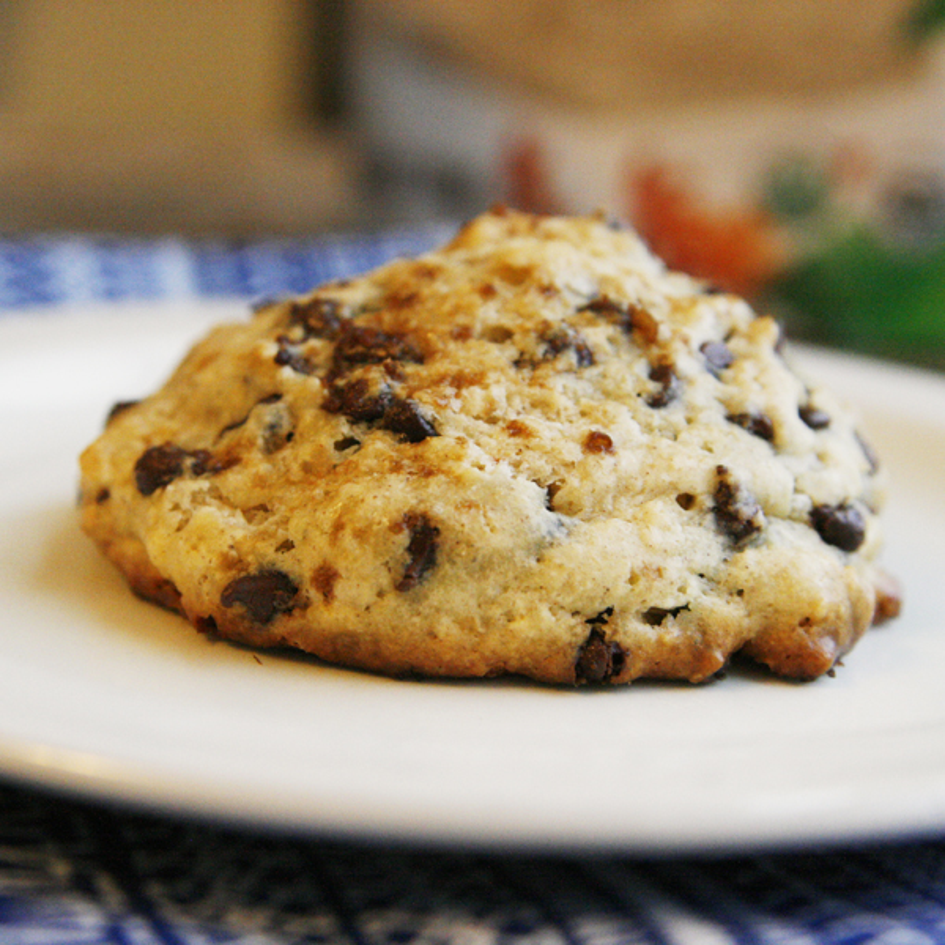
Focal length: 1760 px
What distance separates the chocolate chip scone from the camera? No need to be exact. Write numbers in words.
Seventeen centimetres

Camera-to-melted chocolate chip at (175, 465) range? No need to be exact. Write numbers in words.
Eighteen centimetres

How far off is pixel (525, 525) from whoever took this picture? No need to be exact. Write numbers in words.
Seventeen centimetres

